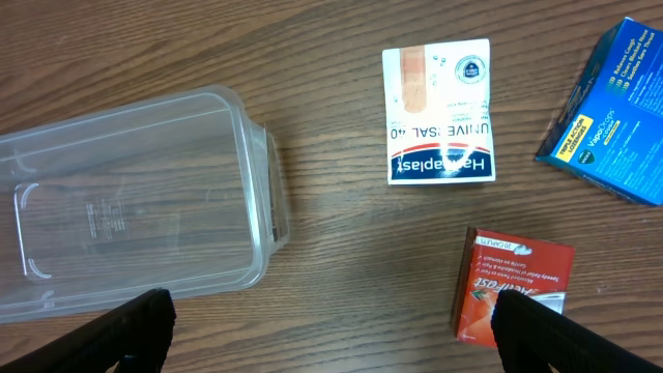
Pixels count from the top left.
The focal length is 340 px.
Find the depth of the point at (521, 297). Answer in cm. approximately 8.3 cm
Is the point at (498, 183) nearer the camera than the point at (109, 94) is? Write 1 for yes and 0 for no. 1
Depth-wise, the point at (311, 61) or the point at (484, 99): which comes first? the point at (484, 99)
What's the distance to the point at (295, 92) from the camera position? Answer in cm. approximately 31.1 cm
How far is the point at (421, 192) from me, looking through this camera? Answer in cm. approximately 29.1 cm
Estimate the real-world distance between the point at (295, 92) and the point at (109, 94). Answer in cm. approximately 19.9 cm
